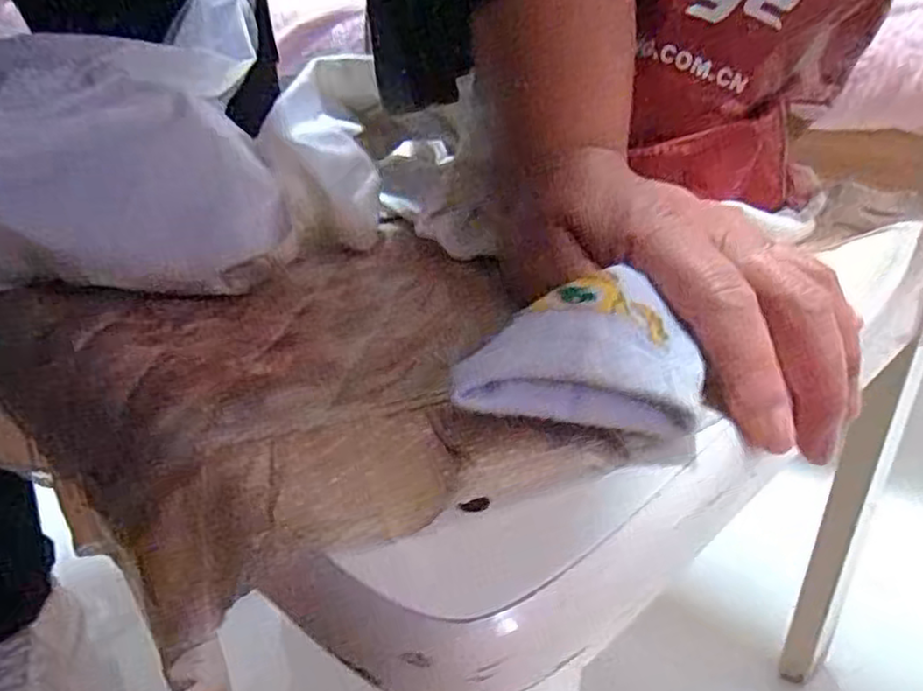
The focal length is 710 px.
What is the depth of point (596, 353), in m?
0.190
